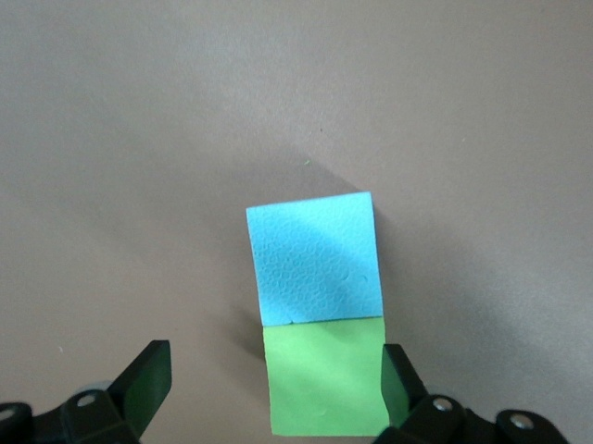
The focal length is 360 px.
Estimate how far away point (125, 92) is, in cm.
23.7
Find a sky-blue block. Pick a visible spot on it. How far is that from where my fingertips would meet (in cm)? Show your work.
Where the fingertips would meet: pixel (276, 361), depth ≈ 16.4 cm
Sky-blue block: pixel (313, 247), depth ≈ 17.0 cm
Ahead = object depth - fingertip depth = 17.0 - 16.4 = 0.6 cm
Right of the fingertips ≈ 1.7 cm
Down from the fingertips ≈ -5.2 cm
Distance = √(ahead² + right² + down²) = √(0.6² + 1.7² + (-5.2)²) = 5.5 cm
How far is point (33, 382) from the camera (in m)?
0.27
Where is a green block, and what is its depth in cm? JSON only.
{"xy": [324, 364], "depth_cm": 17.7}
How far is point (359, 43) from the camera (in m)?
0.22
